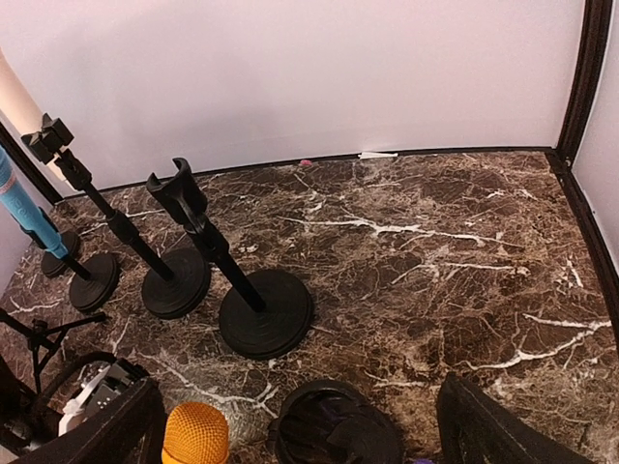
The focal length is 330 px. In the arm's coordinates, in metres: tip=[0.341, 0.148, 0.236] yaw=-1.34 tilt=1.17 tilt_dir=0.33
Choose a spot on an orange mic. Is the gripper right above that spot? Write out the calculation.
Orange mic: pixel (196, 427)
Going straight down, the gripper lands at: (356, 443)
Offset right in the picture ~ -0.096 m
Offset up in the picture ~ 0.002 m
Picture right, in the arm's axes = (cos(yaw), sin(yaw)) = (cos(-1.34), sin(-1.34)) = (0.229, -0.973)
Picture up, in the arm's axes = (-sin(yaw), cos(yaw)) = (0.973, 0.229)
Move = offset right * picture right + offset up * picture up = -0.096 * (0.229, -0.973) + 0.002 * (0.973, 0.229) = (-0.020, 0.094) m
Goal = tip + move = (0.341, 0.148) + (-0.020, 0.094) = (0.321, 0.242) m
Distance to move = sqrt((-0.020)**2 + 0.094**2) = 0.096 m
Lined up (within 0.02 m)? 0.096 >= 0.02, so no
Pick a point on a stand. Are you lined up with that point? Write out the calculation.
Stand: pixel (267, 306)
Going straight down, the gripper lands at: (356, 443)
Offset right in the picture ~ -0.089 m
Offset up in the picture ~ 0.152 m
Picture right, in the arm's axes = (cos(yaw), sin(yaw)) = (cos(-1.34), sin(-1.34)) = (0.229, -0.973)
Picture up, in the arm's axes = (-sin(yaw), cos(yaw)) = (0.973, 0.229)
Move = offset right * picture right + offset up * picture up = -0.089 * (0.229, -0.973) + 0.152 * (0.973, 0.229) = (0.128, 0.121) m
Goal = tip + move = (0.341, 0.148) + (0.128, 0.121) = (0.469, 0.269) m
Distance to move = sqrt(0.128**2 + 0.121**2) = 0.176 m
Lined up (within 0.02 m)? 0.176 >= 0.02, so no
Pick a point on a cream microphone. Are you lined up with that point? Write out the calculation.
Cream microphone: pixel (22, 111)
Going straight down, the gripper lands at: (356, 443)
Offset right in the picture ~ -0.266 m
Offset up in the picture ~ 0.222 m
Picture right, in the arm's axes = (cos(yaw), sin(yaw)) = (cos(-1.34), sin(-1.34)) = (0.229, -0.973)
Picture up, in the arm's axes = (-sin(yaw), cos(yaw)) = (0.973, 0.229)
Move = offset right * picture right + offset up * picture up = -0.266 * (0.229, -0.973) + 0.222 * (0.973, 0.229) = (0.155, 0.310) m
Goal = tip + move = (0.341, 0.148) + (0.155, 0.310) = (0.496, 0.458) m
Distance to move = sqrt(0.155**2 + 0.310**2) = 0.347 m
Lined up (within 0.02 m)? 0.347 >= 0.02, so no
